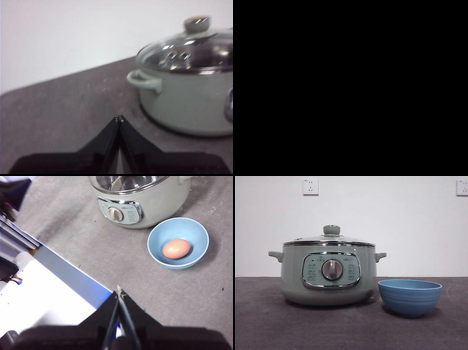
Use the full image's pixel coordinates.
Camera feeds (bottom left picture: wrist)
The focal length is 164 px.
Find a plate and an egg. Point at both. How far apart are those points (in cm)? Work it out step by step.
Plate: at (158, 253), depth ≈ 37.8 cm
Egg: at (176, 248), depth ≈ 35.2 cm
Gap in the image plane ≈ 3.3 cm
Depth gap = 37.8 - 35.2 = 2.6 cm
Total distance = √(gap in the image plane² + depth gap²) = √(3.3² + 2.6²) = 4.2 cm
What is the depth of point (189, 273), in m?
0.36
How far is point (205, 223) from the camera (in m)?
0.40
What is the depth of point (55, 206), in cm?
61.1
